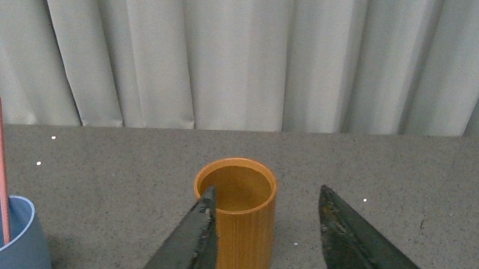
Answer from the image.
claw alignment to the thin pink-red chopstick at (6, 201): 22.6cm left, 15.7cm down.
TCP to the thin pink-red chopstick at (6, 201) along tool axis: 15.6cm.
